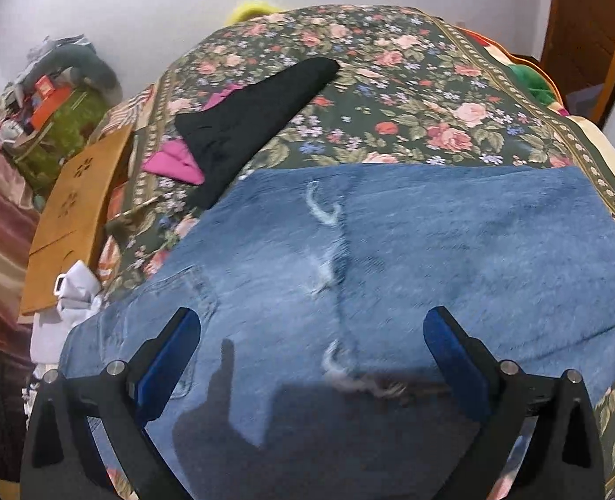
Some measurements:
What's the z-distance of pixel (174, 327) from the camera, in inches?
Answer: 3.5 inches
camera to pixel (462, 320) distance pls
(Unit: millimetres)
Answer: 111 millimetres
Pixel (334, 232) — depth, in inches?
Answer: 6.9 inches
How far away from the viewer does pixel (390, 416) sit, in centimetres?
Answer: 9.3 centimetres
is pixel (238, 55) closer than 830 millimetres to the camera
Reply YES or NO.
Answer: YES
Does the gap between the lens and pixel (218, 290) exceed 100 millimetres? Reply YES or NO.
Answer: YES
